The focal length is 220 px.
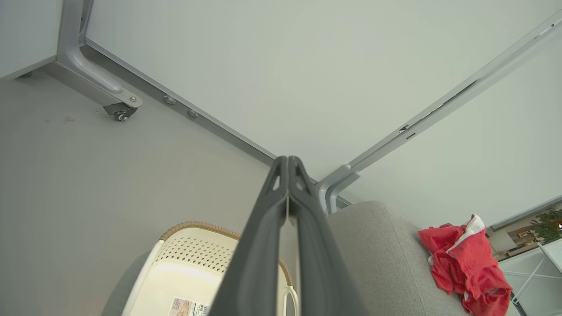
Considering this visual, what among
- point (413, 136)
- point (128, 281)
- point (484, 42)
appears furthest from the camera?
point (413, 136)

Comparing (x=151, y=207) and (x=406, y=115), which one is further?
(x=406, y=115)

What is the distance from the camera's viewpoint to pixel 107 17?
53.7 centimetres

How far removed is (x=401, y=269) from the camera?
0.486 m

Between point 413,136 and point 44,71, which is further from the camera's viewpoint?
point 413,136

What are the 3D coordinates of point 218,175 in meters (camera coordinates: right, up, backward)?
(-0.204, -0.080, -0.702)

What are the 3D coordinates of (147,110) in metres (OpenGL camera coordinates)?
(-0.421, 0.128, -0.666)

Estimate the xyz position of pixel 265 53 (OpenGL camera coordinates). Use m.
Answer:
(-0.045, 0.273, -0.598)

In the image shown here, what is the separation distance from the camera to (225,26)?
0.555m

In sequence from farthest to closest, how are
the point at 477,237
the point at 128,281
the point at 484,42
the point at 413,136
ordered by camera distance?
the point at 413,136 > the point at 484,42 > the point at 477,237 > the point at 128,281

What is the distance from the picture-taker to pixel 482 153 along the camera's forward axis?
0.832 meters

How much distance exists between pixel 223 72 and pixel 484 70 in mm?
780

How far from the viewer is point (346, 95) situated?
67.8cm

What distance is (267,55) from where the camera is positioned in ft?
1.978

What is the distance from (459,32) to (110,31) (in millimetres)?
937

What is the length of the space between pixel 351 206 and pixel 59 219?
28.43 inches

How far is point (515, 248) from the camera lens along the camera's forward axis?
3.370 metres

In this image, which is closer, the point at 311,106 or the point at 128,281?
the point at 128,281

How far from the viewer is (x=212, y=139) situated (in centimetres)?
78.1

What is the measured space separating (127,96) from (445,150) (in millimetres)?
1088

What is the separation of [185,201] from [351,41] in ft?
2.036

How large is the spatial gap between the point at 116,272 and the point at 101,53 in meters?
0.589

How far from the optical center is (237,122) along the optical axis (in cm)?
74.8
